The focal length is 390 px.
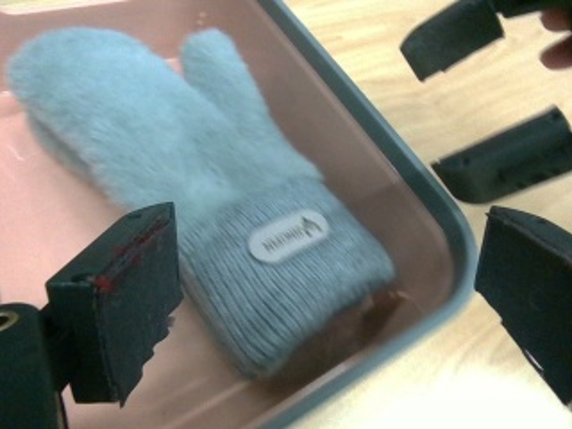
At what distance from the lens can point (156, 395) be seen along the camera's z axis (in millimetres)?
181

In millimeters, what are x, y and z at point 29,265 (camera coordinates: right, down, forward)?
(-135, 27, 205)

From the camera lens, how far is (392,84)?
33.8cm

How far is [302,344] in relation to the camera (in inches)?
5.75

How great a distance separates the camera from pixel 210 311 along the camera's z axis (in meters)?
0.149

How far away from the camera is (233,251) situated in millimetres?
153

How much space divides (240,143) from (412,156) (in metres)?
0.081

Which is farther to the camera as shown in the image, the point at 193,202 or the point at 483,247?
the point at 193,202

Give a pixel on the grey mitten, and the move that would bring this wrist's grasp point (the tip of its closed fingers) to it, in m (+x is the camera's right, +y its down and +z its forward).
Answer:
(183, 168), offset (-0.058, -0.028, 0.064)

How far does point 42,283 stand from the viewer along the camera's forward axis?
0.202 metres

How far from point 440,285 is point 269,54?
16.1 centimetres

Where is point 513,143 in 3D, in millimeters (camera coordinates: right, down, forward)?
(69, -21, 116)

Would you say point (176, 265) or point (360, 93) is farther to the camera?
point (360, 93)

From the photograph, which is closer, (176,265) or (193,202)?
(176,265)

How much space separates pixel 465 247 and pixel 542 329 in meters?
0.081

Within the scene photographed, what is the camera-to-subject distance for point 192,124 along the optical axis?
0.627ft

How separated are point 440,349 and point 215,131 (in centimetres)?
17.2

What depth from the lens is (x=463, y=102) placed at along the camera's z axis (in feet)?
1.119
